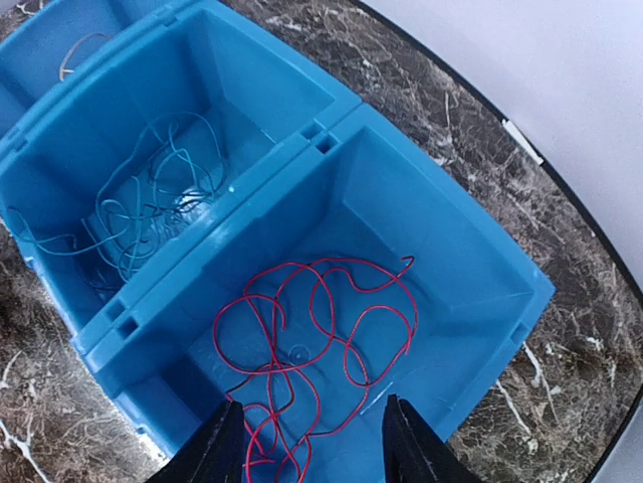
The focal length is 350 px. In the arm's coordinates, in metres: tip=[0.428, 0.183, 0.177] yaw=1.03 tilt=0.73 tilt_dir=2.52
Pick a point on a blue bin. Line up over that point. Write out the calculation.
Blue bin: at (193, 57)
Going straight down, the gripper lands at: (299, 372)
Offset right in the image ~ -0.089 m
Offset up in the image ~ 0.229 m
Image right, in the arm's axes = (cos(yaw), sin(yaw)) = (cos(1.03), sin(1.03)) = (0.515, 0.857)
Image up, in the arm's axes = (-sin(yaw), cos(yaw)) = (-0.857, 0.515)
Move = offset right * image right + offset up * image up = -0.089 * (0.515, 0.857) + 0.229 * (-0.857, 0.515) = (-0.242, 0.042) m
New position = tip + move = (0.428, 0.183) + (-0.242, 0.042) = (0.186, 0.225) m
Distance to move = sqrt((-0.242)**2 + 0.042**2) = 0.246 m
Lined up already (within 0.02 m)? 0.246 >= 0.02, so no
